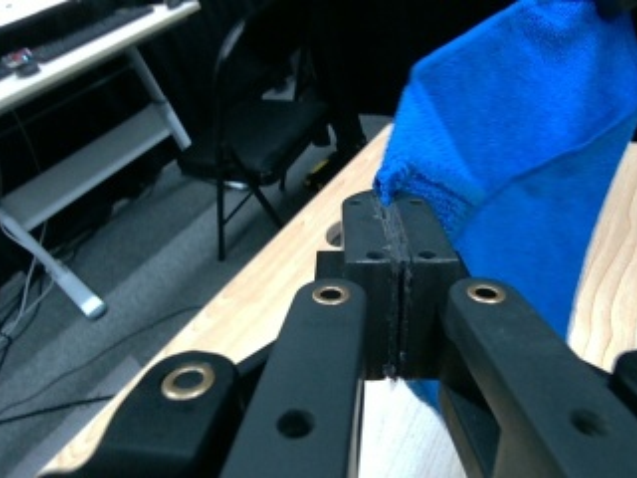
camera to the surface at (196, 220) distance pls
192.3 centimetres

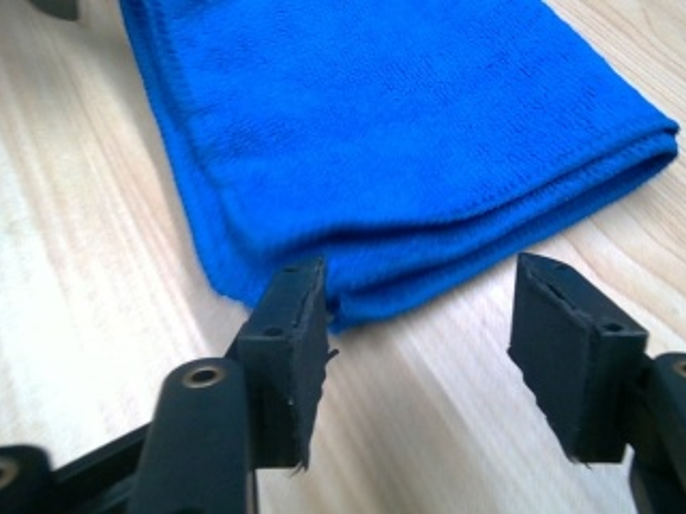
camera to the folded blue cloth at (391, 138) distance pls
16.0 centimetres

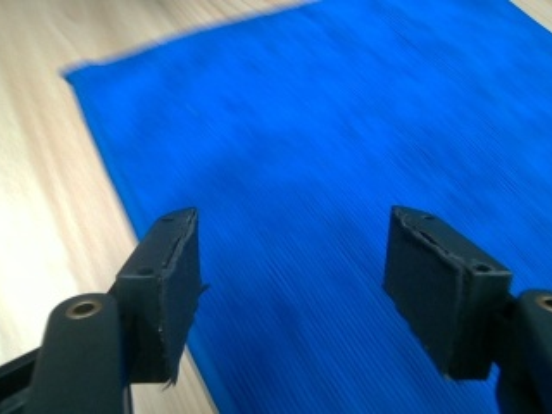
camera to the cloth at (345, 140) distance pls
18.9 centimetres

